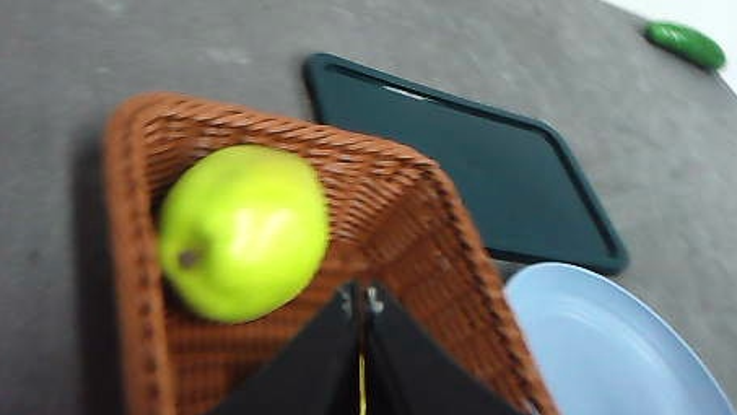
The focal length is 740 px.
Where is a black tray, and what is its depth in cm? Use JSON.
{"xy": [529, 196], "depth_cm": 58.3}
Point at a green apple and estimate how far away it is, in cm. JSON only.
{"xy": [243, 220], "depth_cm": 29.1}
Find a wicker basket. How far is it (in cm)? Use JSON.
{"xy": [402, 225], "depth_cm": 41.7}
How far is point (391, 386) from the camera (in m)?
0.093
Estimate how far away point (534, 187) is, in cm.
59.6
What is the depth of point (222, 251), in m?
0.287
